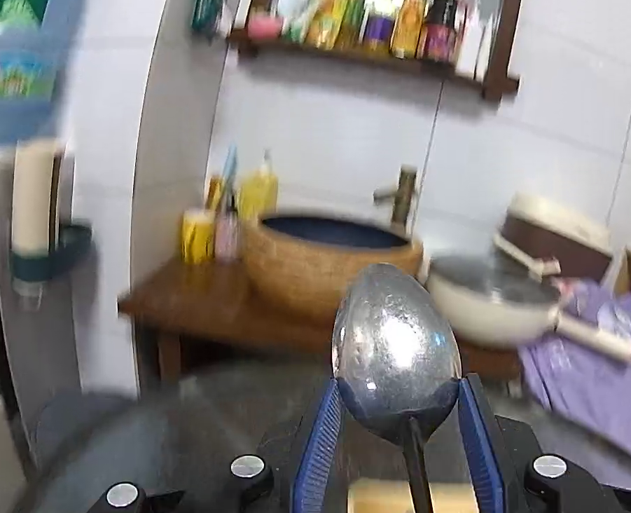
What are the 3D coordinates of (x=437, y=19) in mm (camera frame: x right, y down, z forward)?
(272, -589, 912)

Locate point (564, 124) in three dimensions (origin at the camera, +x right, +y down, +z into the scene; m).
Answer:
(0.692, -0.391, 1.035)

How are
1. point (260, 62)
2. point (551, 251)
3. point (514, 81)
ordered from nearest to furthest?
point (551, 251) < point (514, 81) < point (260, 62)

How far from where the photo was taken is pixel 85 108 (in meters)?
0.757

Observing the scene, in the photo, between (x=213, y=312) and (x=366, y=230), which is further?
(x=366, y=230)

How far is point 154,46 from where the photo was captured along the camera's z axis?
0.717 metres

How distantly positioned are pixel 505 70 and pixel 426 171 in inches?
14.13

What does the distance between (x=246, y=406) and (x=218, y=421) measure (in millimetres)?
52

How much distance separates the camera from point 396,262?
0.783 m

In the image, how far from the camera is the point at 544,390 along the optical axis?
2.303 feet

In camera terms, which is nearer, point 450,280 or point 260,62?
point 450,280

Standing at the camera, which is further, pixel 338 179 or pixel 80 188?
pixel 338 179

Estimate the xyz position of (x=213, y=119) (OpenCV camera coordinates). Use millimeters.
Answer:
(-293, -377, 1136)

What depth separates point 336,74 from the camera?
1.079 m

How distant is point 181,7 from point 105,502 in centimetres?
92.1

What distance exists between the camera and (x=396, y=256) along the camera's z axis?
79.4cm

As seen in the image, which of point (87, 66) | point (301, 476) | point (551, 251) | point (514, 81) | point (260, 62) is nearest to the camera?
point (301, 476)

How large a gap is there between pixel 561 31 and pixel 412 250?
0.812 metres

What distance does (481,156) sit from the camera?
3.577 ft

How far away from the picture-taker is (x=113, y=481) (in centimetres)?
36.7

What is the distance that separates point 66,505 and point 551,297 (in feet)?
2.822

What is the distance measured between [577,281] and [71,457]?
1.040m

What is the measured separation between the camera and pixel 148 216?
2.892 feet
